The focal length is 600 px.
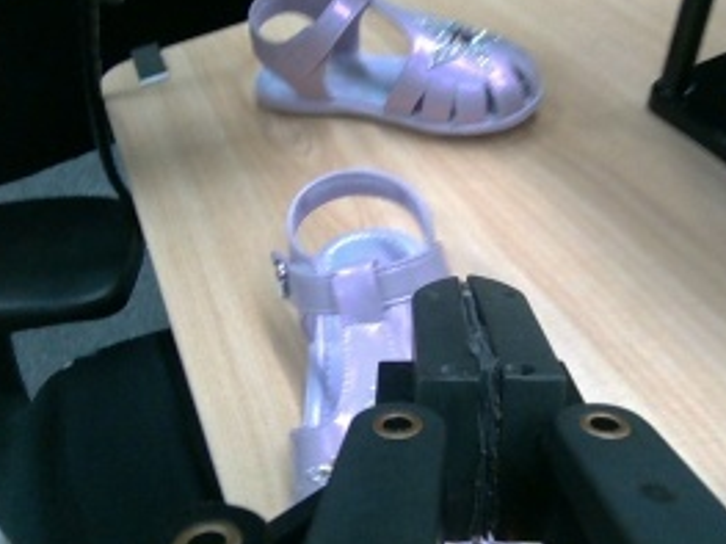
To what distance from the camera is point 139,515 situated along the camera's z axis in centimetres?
29.4

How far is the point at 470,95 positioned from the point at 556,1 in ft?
0.578

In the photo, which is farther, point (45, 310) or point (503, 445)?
point (45, 310)

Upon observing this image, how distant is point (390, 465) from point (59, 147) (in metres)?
1.349

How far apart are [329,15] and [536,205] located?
0.147m

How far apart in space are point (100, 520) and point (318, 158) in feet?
0.715

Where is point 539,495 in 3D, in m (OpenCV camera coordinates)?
(0.023, 0.029, 0.076)

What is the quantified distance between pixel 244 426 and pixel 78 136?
1.163 m

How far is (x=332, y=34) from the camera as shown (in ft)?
1.061

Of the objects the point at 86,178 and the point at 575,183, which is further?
the point at 86,178

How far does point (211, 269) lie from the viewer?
0.305 m

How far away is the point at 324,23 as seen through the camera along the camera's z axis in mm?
321

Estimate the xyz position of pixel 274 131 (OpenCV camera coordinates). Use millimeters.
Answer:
(-53, -86, 375)

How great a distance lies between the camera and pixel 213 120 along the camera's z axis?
15.45 inches

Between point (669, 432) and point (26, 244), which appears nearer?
point (669, 432)

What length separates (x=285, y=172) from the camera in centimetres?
34.6

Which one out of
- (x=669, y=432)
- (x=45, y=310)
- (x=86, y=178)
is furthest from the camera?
(x=86, y=178)

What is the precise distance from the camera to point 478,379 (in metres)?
0.077

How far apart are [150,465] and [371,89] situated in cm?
23.9

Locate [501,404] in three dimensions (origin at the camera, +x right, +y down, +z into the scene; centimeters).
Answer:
(1.8, 1.7, 7.6)

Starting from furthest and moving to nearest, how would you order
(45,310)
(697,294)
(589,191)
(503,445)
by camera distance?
1. (45,310)
2. (589,191)
3. (697,294)
4. (503,445)

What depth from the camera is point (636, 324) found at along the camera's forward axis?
244 millimetres

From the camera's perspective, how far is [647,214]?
28.3 cm
